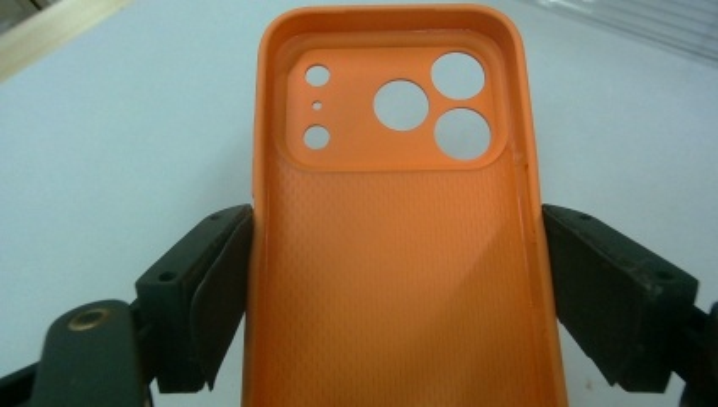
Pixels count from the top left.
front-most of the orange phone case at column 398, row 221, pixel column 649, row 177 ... The orange phone case at column 398, row 221
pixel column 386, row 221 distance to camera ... 4 inches
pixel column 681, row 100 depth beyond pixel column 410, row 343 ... 4 inches
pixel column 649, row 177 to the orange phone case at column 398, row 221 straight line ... 6 inches
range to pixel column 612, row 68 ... 8 inches
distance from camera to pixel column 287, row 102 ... 4 inches
